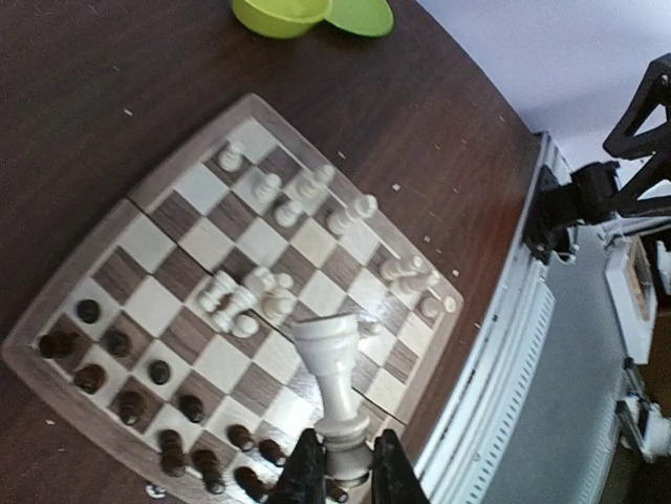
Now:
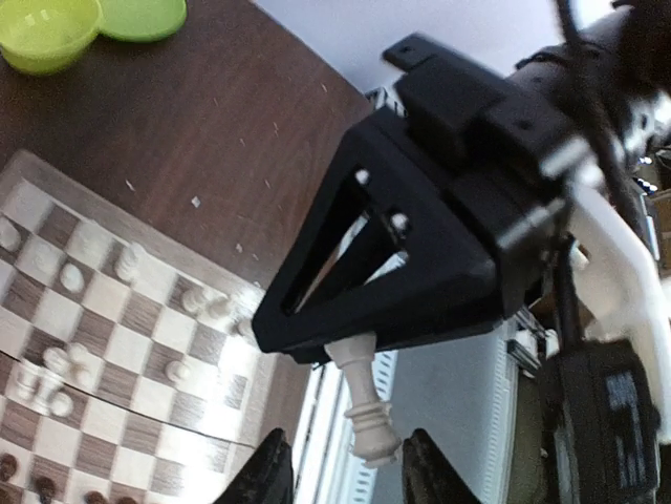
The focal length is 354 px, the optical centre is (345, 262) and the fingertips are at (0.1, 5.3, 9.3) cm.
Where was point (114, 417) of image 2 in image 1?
[290, 356]
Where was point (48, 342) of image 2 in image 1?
[246, 265]
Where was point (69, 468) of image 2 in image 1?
[225, 394]
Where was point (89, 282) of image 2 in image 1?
[301, 225]
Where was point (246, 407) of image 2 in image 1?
[410, 384]
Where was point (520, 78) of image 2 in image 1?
out of view
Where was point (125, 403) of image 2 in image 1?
[304, 346]
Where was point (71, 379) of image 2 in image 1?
[259, 307]
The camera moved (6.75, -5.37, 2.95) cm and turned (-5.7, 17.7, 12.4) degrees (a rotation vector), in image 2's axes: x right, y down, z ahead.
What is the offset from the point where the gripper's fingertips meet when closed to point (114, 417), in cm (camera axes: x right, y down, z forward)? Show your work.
Same point in image 1: (290, 356)
Lens distortion: too large to triangulate
Depth by eye ≈ 20.4 cm
Right of the camera ≈ -16.9 cm
Down from the camera ≈ 11.3 cm
From the fingertips = (right, down, depth) − fingertips = (-16.9, 11.3, 20.4) − (0.1, 5.3, 9.3) = (-17.0, 6.0, 11.1) cm
Between the fingers? no
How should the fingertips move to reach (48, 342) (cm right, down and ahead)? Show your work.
Same point in image 1: (246, 265)
Lens distortion: too large to triangulate
Depth by eye ≈ 18.5 cm
Right of the camera ≈ -21.0 cm
Down from the camera ≈ 5.7 cm
From the fingertips = (right, down, depth) − fingertips = (-21.0, 5.7, 18.5) − (0.1, 5.3, 9.3) = (-21.1, 0.4, 9.2) cm
Between the fingers? no
